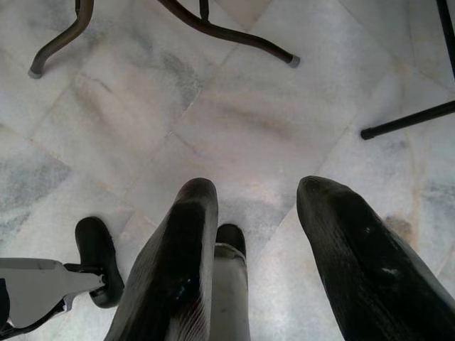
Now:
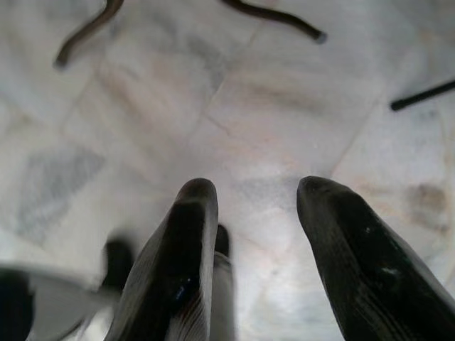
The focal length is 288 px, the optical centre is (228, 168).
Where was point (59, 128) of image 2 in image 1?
[29, 135]
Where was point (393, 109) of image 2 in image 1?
[363, 137]
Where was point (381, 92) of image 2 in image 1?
[352, 119]
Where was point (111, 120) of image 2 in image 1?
[81, 131]
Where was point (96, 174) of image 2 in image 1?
[60, 184]
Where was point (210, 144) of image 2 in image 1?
[175, 161]
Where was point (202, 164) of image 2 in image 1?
[166, 180]
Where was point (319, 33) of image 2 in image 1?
[292, 58]
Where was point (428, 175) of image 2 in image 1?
[393, 206]
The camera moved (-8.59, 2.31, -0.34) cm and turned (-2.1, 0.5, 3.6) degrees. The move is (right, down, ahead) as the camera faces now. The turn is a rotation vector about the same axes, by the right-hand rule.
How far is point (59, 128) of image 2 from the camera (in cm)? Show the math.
Same point in image 1: (29, 135)
Lens distortion: small
Corrected for the turn = (29, 135) rotated by (2.1, -0.5, -3.6) degrees = (22, 137)
Disparity in x = 22 - 59 = -37 px
Pixels from centre = 22 - 228 = -206 px
Depth = (focal length × move right - pixels from centre × move ahead) / disparity = (288 × (-8.59) - (-206) × (-0.34)) / (-37) = (-2473.92 - 70.04) / (-37) = -2543.96 / (-37) = 68.8 cm
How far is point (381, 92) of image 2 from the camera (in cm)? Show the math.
Same point in image 1: (352, 119)
Lens distortion: small
Corrected for the turn = (352, 119) rotated by (2.1, -0.5, -3.6) degrees = (346, 101)
Disparity in x = 346 - 381 = -35 px
Pixels from centre = 346 - 228 = 118 px
Depth = (focal length × move right - pixels from centre × move ahead) / disparity = (288 × (-8.59) - 118 × (-0.34)) / (-35) = (-2473.92 - (-40.12)) / (-35) = -2433.8 / (-35) = 69.5 cm
